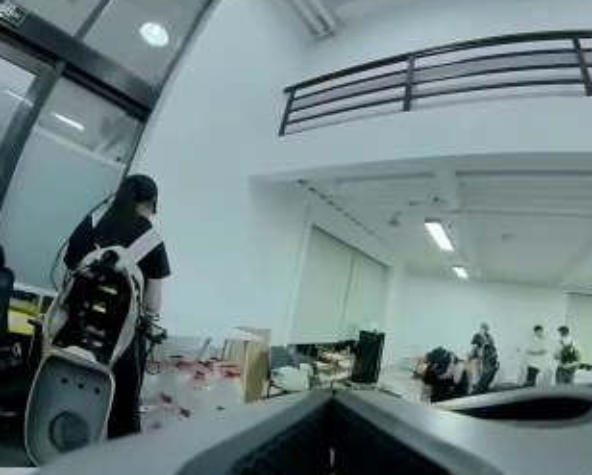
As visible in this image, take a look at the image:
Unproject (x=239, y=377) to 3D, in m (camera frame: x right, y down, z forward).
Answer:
(-0.418, 0.995, 1.939)

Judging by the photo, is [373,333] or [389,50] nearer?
[389,50]

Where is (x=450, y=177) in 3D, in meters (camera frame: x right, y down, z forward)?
(1.211, -0.482, 2.068)

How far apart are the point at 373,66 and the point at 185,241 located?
7.512ft

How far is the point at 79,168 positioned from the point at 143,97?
2.462 feet

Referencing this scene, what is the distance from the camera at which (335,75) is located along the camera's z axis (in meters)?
2.663

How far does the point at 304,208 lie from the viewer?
135.47 inches

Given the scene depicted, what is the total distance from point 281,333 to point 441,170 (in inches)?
93.98

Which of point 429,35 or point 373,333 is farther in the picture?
point 373,333

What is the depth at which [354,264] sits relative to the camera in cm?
446.7

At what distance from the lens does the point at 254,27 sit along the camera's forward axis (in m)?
2.673

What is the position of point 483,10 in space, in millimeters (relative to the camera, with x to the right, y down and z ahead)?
(1560, -2004, 1830)

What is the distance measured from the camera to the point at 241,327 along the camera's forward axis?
2.805 m

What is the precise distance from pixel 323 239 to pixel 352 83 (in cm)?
198.9

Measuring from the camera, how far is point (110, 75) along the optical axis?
6.249 feet

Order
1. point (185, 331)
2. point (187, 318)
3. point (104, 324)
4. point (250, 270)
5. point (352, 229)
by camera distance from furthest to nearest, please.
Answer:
point (352, 229)
point (250, 270)
point (187, 318)
point (185, 331)
point (104, 324)

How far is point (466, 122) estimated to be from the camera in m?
1.660

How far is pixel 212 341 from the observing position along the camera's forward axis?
7.316 feet

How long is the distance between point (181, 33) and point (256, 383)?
3.520m

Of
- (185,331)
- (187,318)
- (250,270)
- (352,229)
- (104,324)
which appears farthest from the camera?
(352,229)

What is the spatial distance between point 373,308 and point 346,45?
412.1 centimetres

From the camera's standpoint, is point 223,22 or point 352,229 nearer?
point 223,22

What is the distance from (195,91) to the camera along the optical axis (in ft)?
7.546
